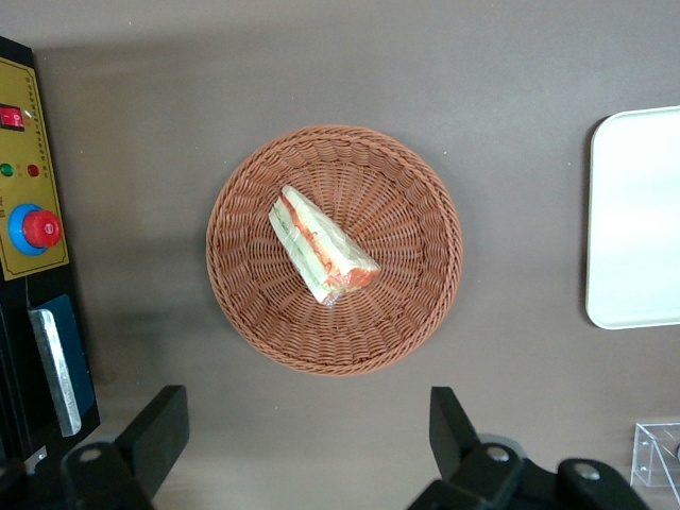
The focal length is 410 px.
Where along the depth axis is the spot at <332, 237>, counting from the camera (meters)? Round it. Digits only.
0.43
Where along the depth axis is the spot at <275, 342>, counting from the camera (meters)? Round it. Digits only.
0.51
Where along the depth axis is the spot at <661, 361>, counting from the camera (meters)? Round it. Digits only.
0.54
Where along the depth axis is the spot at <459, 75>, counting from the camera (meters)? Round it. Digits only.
0.47
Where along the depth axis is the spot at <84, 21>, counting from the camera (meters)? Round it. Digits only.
0.48
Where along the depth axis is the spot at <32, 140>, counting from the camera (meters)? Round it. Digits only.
0.47
